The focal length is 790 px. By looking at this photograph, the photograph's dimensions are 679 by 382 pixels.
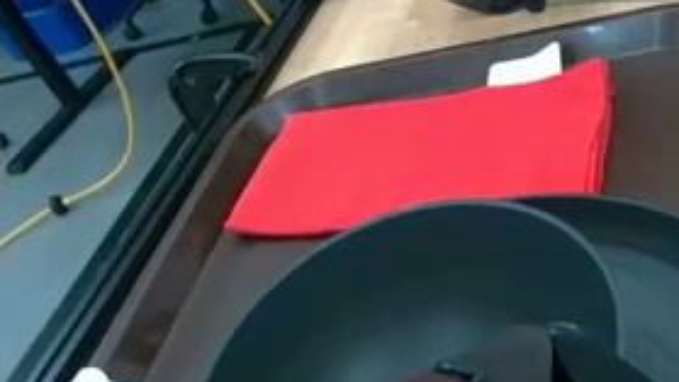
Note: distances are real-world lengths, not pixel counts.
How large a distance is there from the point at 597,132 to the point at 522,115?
0.06 m

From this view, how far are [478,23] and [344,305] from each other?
0.34 m

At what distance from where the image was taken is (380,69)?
0.55m

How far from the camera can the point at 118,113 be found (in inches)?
115.63

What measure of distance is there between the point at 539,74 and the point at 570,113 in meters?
0.05

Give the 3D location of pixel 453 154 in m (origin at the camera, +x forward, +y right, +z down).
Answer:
(0.454, 0.067, -0.021)

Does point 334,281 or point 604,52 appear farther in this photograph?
point 604,52

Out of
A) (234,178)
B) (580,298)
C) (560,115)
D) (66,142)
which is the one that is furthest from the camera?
(66,142)

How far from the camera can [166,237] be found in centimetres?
49.0

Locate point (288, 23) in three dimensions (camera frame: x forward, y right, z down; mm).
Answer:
(687, -39, -141)

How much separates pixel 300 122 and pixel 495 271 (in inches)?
10.77

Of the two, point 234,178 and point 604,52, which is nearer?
point 604,52

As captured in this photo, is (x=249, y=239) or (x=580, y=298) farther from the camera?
(x=249, y=239)

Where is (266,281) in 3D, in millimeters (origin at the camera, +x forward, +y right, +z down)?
(444, -38, 50)

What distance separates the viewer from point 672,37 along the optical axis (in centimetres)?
46.2

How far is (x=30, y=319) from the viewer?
2.12m

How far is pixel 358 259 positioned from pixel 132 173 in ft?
7.52

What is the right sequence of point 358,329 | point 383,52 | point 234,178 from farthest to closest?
point 383,52, point 234,178, point 358,329

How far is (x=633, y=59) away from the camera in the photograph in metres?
0.47

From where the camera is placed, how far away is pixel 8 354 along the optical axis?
2039mm

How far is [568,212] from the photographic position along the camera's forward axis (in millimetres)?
349

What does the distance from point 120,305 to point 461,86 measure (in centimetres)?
24.7

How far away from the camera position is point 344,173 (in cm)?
48.5
